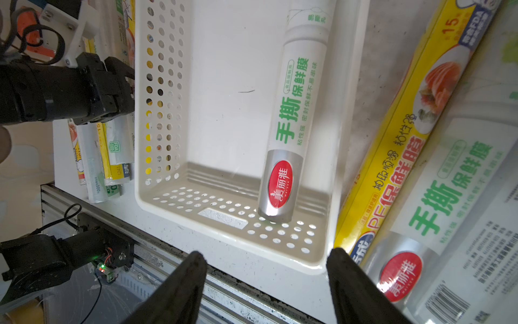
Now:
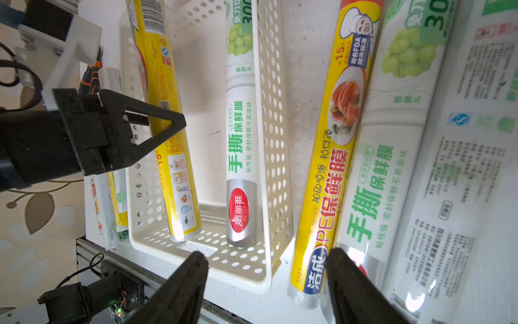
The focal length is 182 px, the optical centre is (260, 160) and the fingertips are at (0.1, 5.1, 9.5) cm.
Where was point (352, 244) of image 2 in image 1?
[413, 235]
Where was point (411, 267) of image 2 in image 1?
[470, 264]
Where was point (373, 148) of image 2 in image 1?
[467, 144]
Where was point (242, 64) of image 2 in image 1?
[317, 12]
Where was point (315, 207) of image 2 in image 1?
[375, 194]
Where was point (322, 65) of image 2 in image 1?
[402, 37]
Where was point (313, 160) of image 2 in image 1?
[381, 144]
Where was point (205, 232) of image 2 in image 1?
[224, 200]
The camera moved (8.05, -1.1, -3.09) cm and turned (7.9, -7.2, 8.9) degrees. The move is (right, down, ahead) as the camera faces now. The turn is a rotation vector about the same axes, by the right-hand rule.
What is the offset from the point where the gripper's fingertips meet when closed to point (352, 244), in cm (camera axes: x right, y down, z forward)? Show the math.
Same point in image 1: (413, 235)
Lens distortion: small
Without the rotation = (413, 235) rotated by (-7.9, 7.2, -8.9) degrees = (484, 247)
Parallax in x = 484 − 352 = 132 px
Pixels from centre = 484 − 260 = 224 px
Depth = (focal length × move right − pixels from centre × move ahead) ÷ parallax = (182 × 8.05 − 224 × (-3.09)) ÷ 132 = (1465.1 − (-692.16)) ÷ 132 = 2157.26 ÷ 132 = 16.3 cm
Right of the camera ≈ 8.3 cm
Down from the camera ≈ 7.1 cm
From the fingertips = (right, down, depth) − fingertips = (8.3, 7.1, 16.3) − (0.1, 5.1, 9.5) = (8.2, 2.0, 6.8) cm
Between the fingers? no
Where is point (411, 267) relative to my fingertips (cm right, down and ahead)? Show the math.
Same point in image 1: (470, 264)
Lens distortion: small
Without the rotation = (470, 264) rotated by (-7.9, 7.2, -8.9) degrees = (580, 278)
Parallax in x = 580 − 411 = 169 px
Pixels from centre = 580 − 260 = 320 px
Depth = (focal length × move right − pixels from centre × move ahead) ÷ parallax = (182 × 8.05 − 320 × (-3.09)) ÷ 169 = (1465.1 − (-988.8)) ÷ 169 = 2453.9 ÷ 169 = 14.5 cm
Right of the camera ≈ 12.1 cm
Down from the camera ≈ 8.0 cm
From the fingertips = (right, down, depth) − fingertips = (12.1, 8.0, 14.5) − (0.1, 5.1, 9.5) = (12.0, 2.9, 5.0) cm
Between the fingers? no
